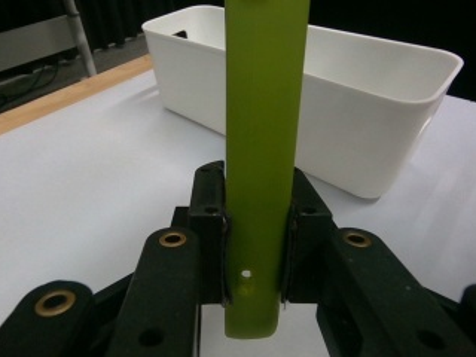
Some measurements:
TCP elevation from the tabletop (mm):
114
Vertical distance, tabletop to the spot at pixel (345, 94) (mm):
89
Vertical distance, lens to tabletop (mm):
197
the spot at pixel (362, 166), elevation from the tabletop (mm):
37
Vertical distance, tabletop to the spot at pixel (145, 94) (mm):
0
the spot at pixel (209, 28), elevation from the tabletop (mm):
69
